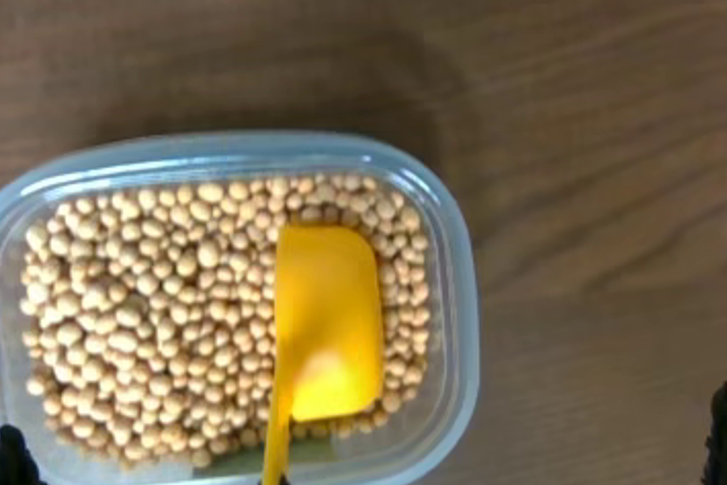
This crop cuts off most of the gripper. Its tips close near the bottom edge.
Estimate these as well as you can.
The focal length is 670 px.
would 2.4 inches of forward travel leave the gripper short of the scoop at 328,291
Yes.

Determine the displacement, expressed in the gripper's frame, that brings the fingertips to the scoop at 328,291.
Left: 0.3 inches, down: 1.3 inches, forward: 4.5 inches.

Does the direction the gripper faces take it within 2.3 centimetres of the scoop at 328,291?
No.

